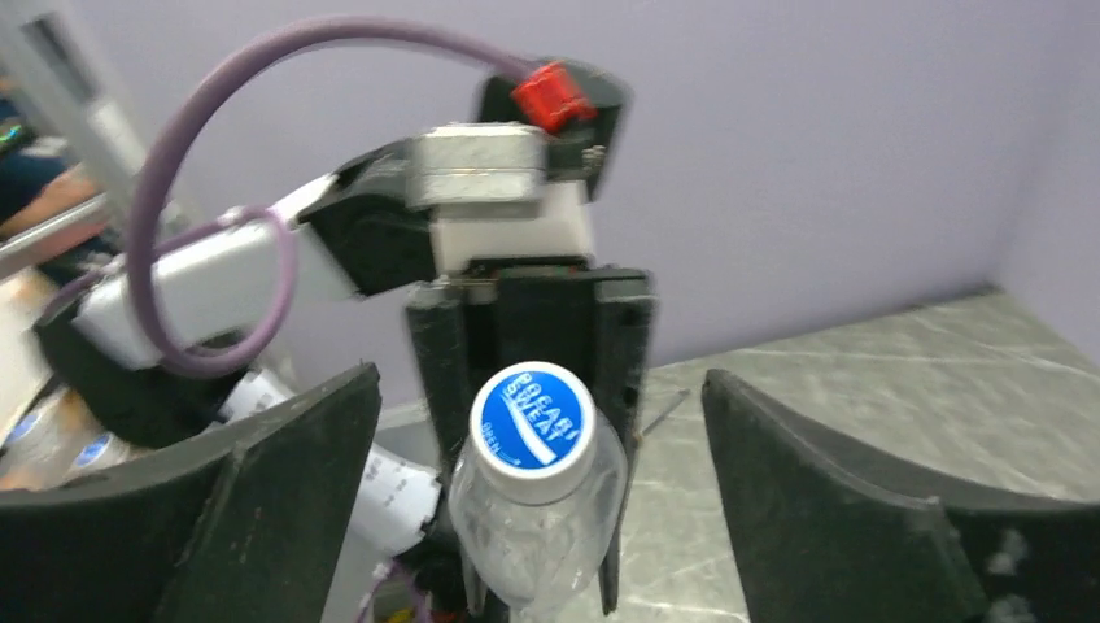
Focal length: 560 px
**the cap at pixel <532, 414> how wide
Roughly is fine.**
0.03 m or so.

**Say the depth of the cap at pixel <532, 414>. Roughly is fine.**
Estimated at 0.13 m.

